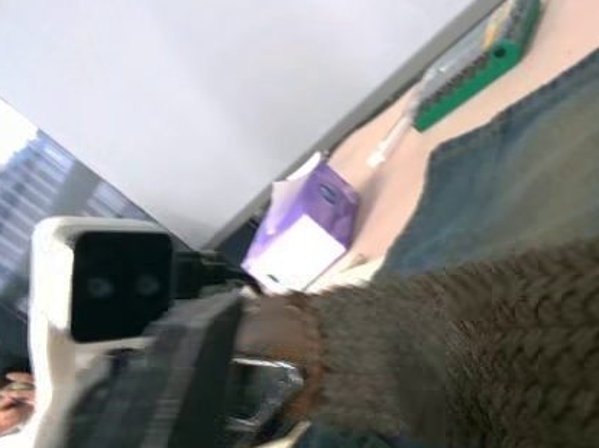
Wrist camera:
How far back from the lens is the spot at (569, 234)?
1. 254 millimeters
2. 81 millimeters
3. 448 millimeters
4. 144 millimeters
Answer:
1. 254 millimeters
Let me know whether the spot at (346, 270) is farther from the camera than 200 millimeters.
1. No
2. Yes
Answer:
2. Yes
the camera and the spot at (28, 87) less than 3100 millimeters apart?
1. Yes
2. No
Answer:
1. Yes
the depth at the spot at (566, 312)?
1. 164 millimeters
2. 98 millimeters
3. 59 millimeters
Answer:
2. 98 millimeters
Which is closer to where the photo was taken from, the spot at (252, 72) or the spot at (91, 338)?
1. the spot at (252, 72)
2. the spot at (91, 338)
Answer:
2. the spot at (91, 338)
